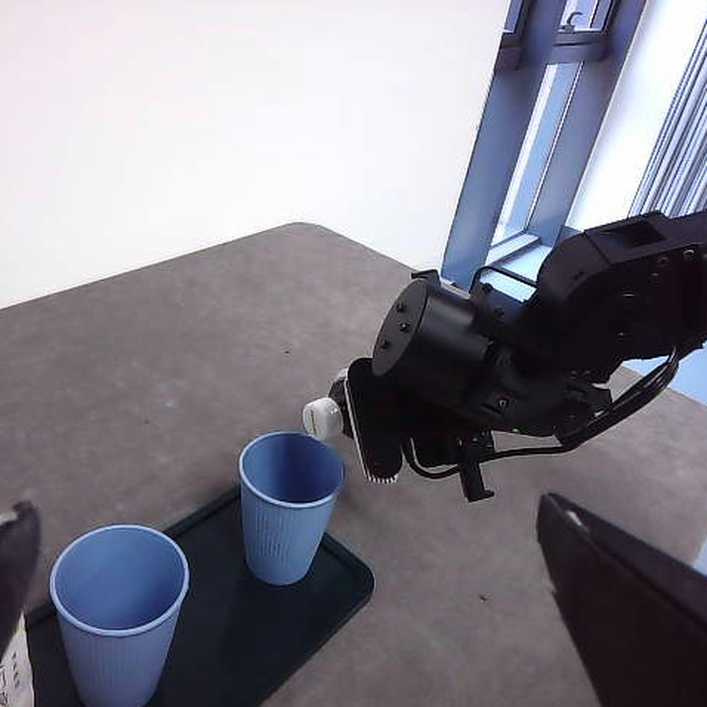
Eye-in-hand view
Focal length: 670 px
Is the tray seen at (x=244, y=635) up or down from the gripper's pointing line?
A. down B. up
A. down

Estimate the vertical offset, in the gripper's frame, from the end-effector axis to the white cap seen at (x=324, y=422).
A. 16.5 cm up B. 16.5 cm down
B. 16.5 cm down

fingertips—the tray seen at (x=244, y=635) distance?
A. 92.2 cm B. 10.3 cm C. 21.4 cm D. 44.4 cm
D. 44.4 cm

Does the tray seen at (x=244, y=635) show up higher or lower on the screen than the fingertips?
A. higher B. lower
B. lower

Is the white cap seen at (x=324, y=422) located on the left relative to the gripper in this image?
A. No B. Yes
A. No

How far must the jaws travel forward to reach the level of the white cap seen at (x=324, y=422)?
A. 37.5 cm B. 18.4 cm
A. 37.5 cm

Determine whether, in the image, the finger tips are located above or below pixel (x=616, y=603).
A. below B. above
B. above

